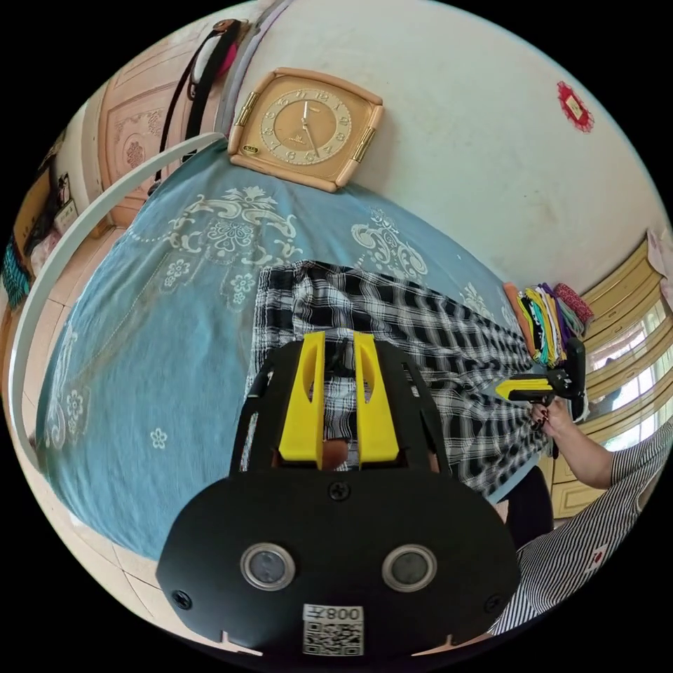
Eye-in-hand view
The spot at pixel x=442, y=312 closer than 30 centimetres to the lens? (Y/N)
N
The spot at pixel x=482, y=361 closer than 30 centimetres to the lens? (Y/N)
N
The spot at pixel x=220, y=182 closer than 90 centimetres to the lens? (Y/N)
Y
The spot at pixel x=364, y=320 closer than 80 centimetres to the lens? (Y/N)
Y
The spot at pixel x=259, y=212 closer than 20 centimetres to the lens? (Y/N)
N
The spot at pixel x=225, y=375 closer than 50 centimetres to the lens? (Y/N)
Y
